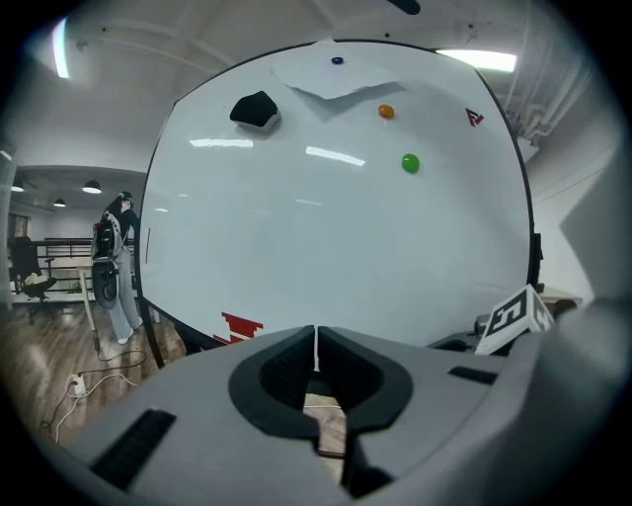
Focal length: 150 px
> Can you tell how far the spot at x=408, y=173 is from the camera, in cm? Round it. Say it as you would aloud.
twenty-one centimetres
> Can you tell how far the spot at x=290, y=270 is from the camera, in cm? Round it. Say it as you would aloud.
twenty-five centimetres
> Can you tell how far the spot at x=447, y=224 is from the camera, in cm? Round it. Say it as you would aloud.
twenty centimetres
